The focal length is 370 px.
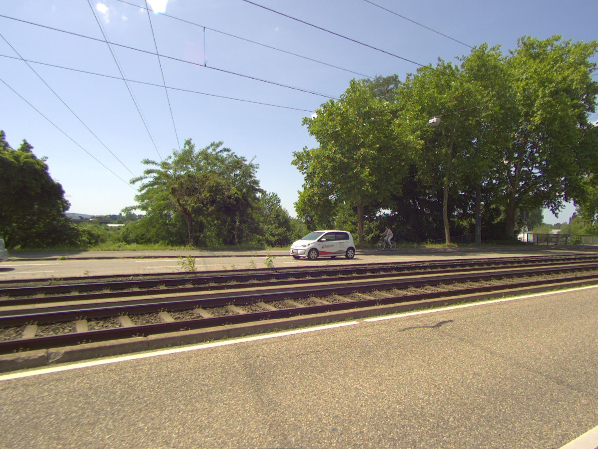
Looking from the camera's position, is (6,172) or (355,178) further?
(355,178)

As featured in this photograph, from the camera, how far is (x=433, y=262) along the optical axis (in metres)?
15.9

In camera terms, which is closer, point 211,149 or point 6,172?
point 6,172

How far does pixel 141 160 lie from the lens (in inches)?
1476

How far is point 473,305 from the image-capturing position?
22.9 feet

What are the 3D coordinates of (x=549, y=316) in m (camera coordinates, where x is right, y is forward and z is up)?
(4.08, 6.23, -1.45)

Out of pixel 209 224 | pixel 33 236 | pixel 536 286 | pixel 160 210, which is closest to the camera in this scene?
pixel 536 286

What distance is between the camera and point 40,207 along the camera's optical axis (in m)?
23.1

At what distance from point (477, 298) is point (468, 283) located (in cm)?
334

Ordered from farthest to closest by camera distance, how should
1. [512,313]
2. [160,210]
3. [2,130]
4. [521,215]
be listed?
[521,215] > [160,210] > [2,130] > [512,313]

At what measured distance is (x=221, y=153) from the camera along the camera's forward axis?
39217 millimetres

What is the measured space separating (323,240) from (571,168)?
30.3 m

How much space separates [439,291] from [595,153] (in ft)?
120

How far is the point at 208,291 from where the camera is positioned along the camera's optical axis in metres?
7.78

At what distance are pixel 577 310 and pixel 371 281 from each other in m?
4.22

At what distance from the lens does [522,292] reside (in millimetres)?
8422

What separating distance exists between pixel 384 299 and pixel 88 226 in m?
27.1

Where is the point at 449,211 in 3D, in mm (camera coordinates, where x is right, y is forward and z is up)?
(16255, 40949, 1341)

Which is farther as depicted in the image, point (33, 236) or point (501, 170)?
point (501, 170)

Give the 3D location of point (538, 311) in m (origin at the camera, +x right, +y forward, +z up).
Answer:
(4.17, 6.64, -1.45)

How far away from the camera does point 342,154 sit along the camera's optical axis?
25.4 metres

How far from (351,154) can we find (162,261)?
1577 centimetres

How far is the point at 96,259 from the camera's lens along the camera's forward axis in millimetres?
14818
